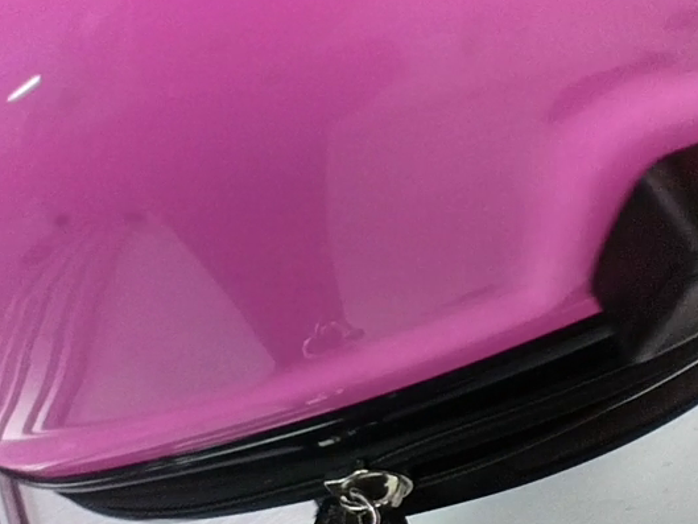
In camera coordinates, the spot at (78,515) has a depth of 194 millimeters.
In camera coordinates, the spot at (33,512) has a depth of 199 millimeters.
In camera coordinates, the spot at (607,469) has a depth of 170 millimeters.
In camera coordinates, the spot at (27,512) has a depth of 199 millimeters.
